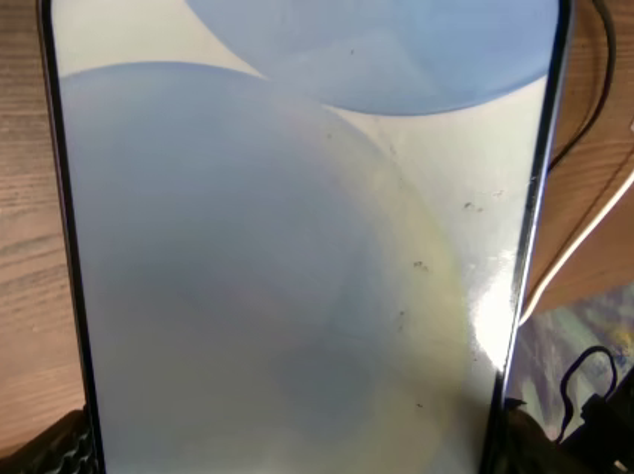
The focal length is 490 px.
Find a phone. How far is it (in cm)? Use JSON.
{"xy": [302, 140], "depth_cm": 7.6}
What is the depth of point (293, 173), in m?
0.077
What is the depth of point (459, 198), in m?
0.079
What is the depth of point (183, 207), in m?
0.078
